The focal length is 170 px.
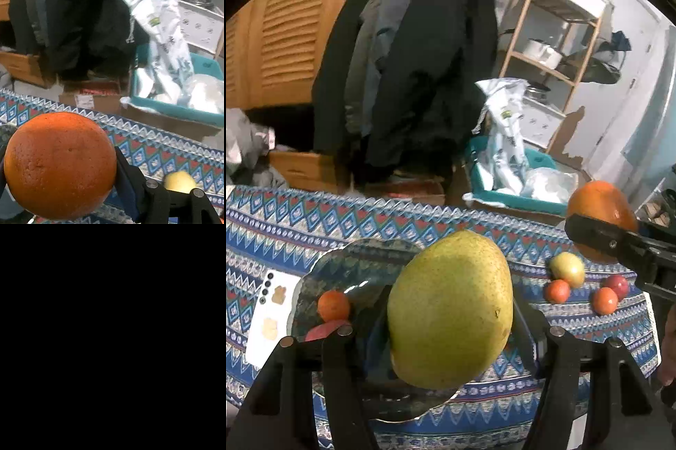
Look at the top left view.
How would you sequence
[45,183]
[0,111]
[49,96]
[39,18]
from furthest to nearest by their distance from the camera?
[49,96] > [39,18] > [0,111] > [45,183]

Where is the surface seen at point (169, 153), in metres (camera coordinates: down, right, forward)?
(0.085, 0.124, 0.343)

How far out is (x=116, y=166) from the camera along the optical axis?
0.327ft

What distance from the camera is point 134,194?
0.075 m

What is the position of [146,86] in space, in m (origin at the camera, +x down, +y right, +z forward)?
(-0.079, 0.110, 0.535)

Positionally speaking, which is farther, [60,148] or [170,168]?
[170,168]

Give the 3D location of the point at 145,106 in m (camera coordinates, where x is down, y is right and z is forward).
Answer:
(-0.015, 0.093, 0.476)

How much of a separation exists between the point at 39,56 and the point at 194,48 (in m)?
0.694

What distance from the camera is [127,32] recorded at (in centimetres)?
48.7

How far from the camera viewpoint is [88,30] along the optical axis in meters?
0.530

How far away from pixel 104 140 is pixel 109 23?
513mm

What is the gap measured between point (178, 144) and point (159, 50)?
0.863 ft

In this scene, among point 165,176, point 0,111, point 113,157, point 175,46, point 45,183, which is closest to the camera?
point 45,183

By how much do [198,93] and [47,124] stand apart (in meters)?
0.506

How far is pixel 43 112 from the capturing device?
1.247 feet

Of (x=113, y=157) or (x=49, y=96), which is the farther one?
(x=49, y=96)

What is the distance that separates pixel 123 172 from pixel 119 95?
0.638 meters

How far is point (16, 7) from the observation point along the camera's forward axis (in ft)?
1.489

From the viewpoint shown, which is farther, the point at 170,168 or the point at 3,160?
the point at 170,168

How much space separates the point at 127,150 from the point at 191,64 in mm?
423

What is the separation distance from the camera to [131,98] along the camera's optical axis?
0.500 metres

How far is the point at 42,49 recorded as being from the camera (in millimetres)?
591

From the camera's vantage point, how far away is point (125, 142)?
1.145ft
